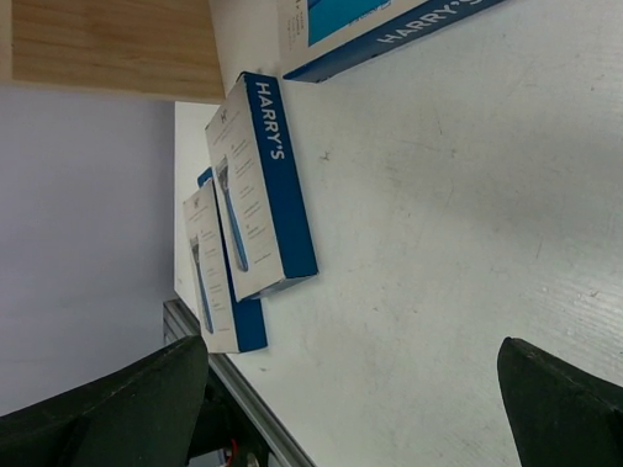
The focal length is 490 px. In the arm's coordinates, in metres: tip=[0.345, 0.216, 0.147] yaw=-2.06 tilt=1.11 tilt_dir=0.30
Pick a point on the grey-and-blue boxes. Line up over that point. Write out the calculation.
Grey-and-blue boxes: at (214, 272)
Where the gripper would land: (591, 285)
Offset right in the image ≈ -0.400 m
Offset up in the image ≈ -0.049 m, ignoring height (the point only appears above the landing spot because of the viewpoint)
Image right, in the arm's axes = (cos(yaw), sin(yaw)) = (cos(-2.06), sin(-2.06)) = (-0.470, -0.883)
Image up, in the arm's axes = (-sin(yaw), cos(yaw)) = (0.883, -0.470)
Move = offset right * image right + offset up * image up = -0.400 * (-0.470, -0.883) + (-0.049) * (0.883, -0.470) = (0.145, 0.376) m
New position = tip + move = (0.345, 0.216) + (0.145, 0.376) = (0.490, 0.592) m
Distance to move = sqrt(0.145^2 + 0.376^2) = 0.403 m
Lined up before the move (within 0.02 m)? 0.403 >= 0.02, so no
